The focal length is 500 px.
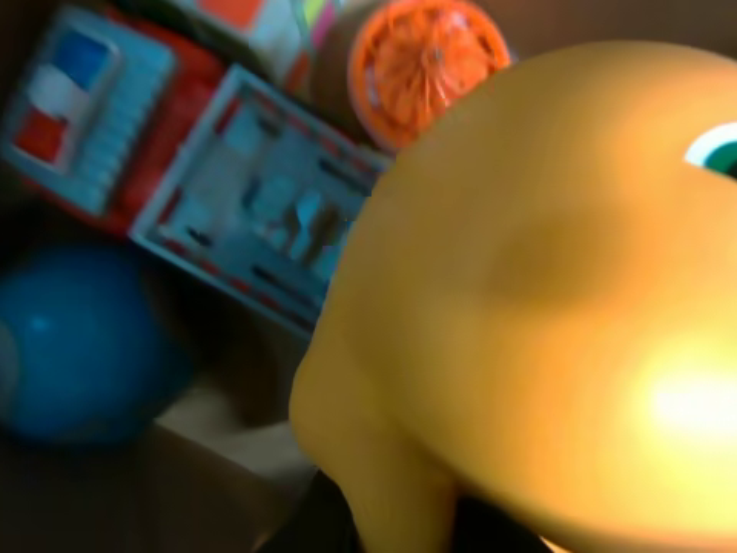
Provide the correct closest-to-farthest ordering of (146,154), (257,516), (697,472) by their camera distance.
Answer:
(697,472) → (146,154) → (257,516)

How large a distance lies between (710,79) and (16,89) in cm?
16.3

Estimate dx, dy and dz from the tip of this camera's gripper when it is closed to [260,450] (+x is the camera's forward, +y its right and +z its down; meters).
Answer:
(0.092, -0.045, 0.031)

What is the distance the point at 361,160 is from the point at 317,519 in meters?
0.087

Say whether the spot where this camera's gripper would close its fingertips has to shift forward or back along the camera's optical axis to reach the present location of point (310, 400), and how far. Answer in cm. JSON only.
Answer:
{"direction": "back", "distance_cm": 1.7}

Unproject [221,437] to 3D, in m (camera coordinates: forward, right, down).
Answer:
(0.186, -0.054, 0.059)

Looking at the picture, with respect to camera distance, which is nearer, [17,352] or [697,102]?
[697,102]

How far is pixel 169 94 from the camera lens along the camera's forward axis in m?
0.116

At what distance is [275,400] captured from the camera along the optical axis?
0.185m

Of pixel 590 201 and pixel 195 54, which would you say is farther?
pixel 195 54

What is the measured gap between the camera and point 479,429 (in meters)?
0.062

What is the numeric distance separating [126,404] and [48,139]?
69 millimetres

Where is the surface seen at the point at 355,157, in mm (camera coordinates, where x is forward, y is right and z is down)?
(124, -3, -30)

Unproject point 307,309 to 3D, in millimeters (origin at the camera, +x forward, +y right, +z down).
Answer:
(129, -15, 8)

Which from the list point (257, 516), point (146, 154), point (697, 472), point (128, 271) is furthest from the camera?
point (257, 516)

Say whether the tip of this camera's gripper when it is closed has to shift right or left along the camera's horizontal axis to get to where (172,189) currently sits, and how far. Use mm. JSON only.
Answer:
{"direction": "left", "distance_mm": 51}

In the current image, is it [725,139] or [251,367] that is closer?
[725,139]

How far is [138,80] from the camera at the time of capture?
11.2cm

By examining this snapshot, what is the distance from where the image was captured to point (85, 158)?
11.4cm

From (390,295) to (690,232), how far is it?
0.040 m

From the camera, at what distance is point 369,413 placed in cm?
7.1

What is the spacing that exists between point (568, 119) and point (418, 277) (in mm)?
29

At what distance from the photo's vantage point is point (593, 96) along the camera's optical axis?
65 mm

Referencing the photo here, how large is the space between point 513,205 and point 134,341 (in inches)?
4.36

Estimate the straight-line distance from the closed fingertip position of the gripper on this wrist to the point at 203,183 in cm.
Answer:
7.7

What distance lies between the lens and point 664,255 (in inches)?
2.34

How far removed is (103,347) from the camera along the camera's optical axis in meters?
0.132
